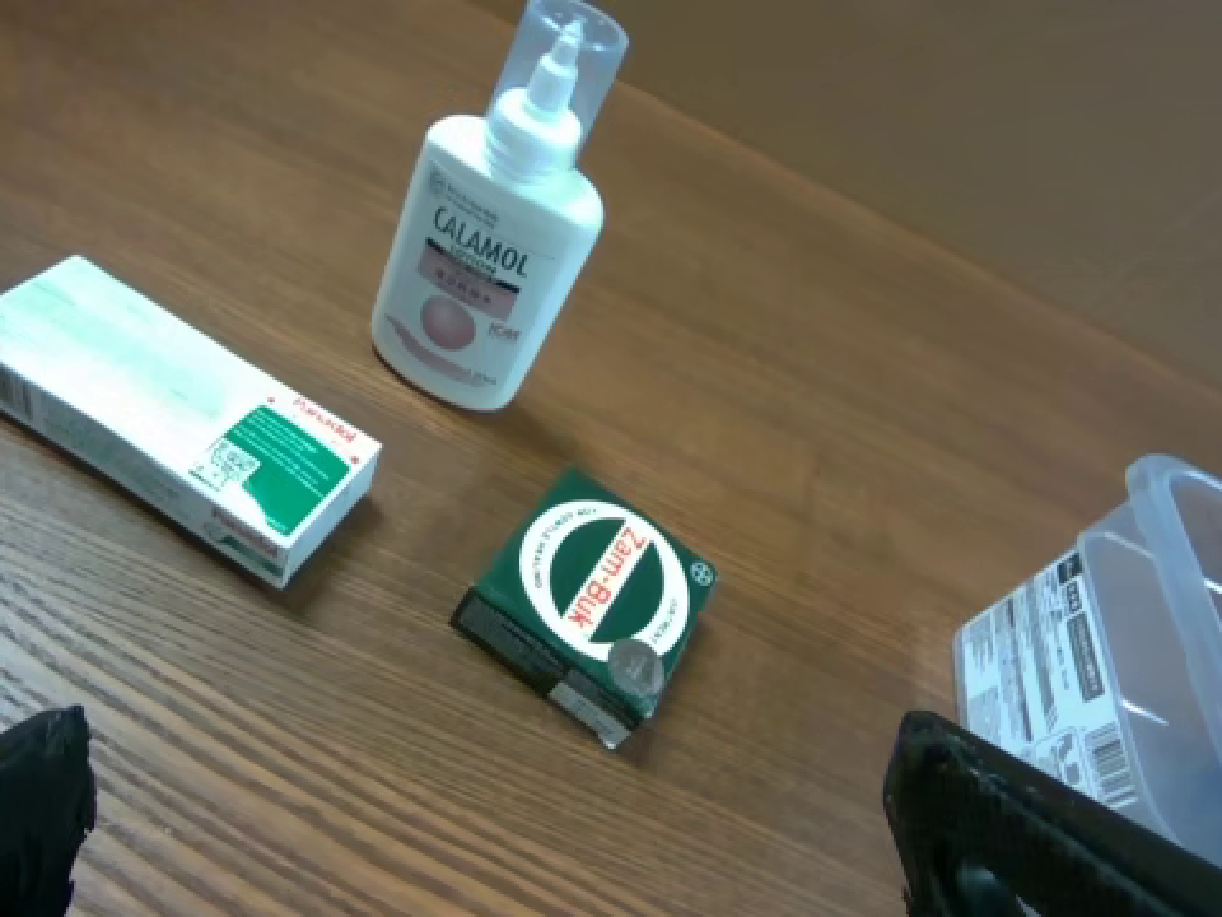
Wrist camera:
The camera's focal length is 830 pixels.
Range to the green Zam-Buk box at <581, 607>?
approx. 245 millimeters
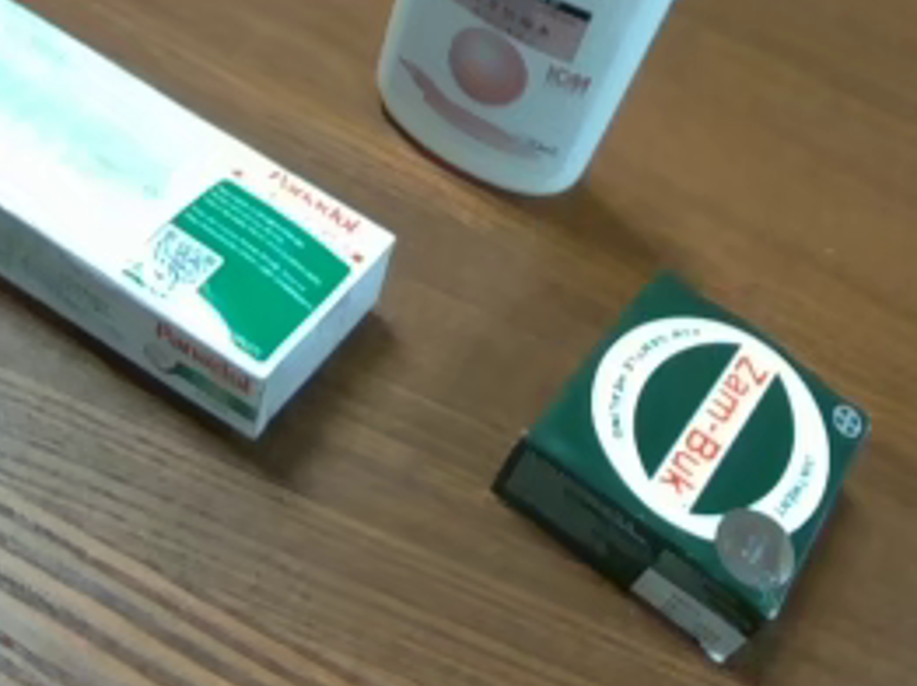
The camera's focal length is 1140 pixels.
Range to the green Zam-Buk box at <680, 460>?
approx. 240 millimeters
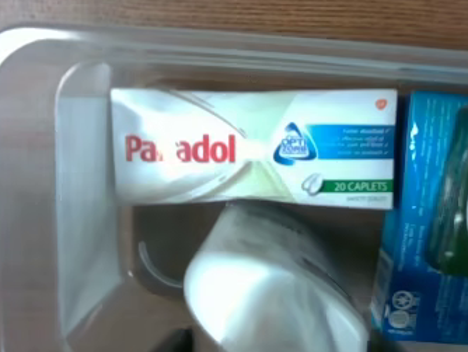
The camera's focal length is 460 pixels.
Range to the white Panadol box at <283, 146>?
approx. 187 millimeters
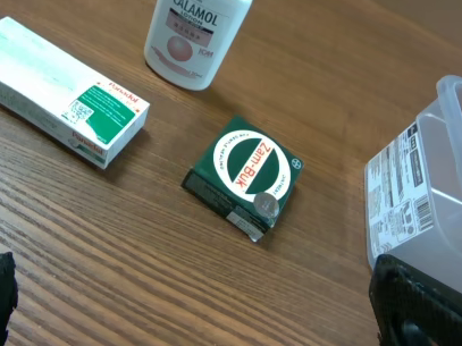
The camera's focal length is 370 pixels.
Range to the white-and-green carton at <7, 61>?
approx. 232 millimeters
